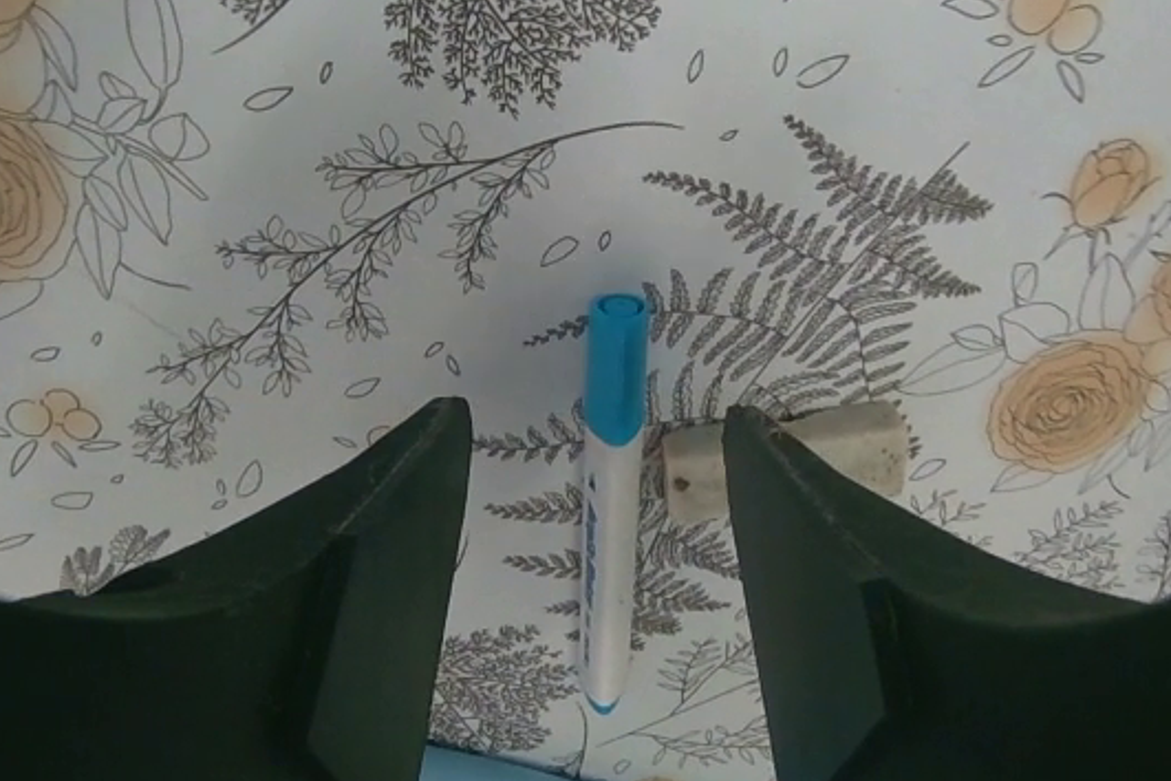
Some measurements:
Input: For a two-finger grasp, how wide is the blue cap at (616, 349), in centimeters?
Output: 1.2 centimeters
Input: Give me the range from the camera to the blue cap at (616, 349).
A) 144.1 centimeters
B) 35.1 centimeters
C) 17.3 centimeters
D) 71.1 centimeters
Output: C
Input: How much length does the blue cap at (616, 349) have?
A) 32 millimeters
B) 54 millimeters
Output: A
